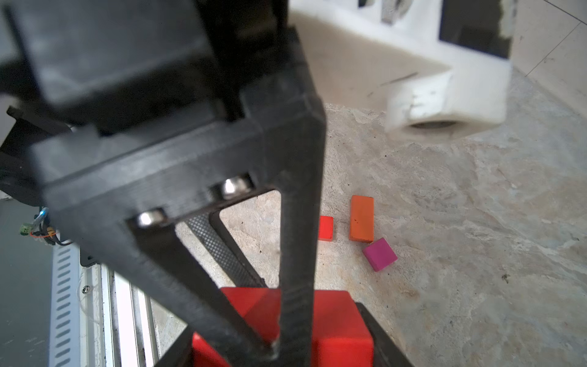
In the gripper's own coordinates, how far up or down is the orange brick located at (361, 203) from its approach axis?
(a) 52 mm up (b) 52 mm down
(b)
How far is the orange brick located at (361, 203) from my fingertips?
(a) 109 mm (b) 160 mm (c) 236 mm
(c)
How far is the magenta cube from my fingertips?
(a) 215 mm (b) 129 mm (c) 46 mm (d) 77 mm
(a)
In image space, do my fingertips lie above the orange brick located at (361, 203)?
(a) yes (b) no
(b)
